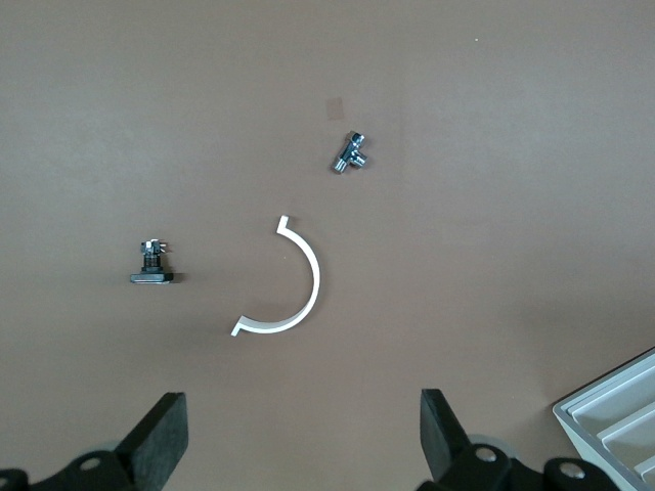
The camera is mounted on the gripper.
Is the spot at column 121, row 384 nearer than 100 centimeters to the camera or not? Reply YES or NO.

YES

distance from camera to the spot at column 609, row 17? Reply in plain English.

Maybe 53.1 centimeters.

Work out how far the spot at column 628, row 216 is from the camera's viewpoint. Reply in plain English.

Maybe 57.1 centimeters.

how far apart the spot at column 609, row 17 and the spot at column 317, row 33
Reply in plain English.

My estimate is 39.3 centimeters.

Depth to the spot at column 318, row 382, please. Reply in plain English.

It's about 61.7 centimeters away.

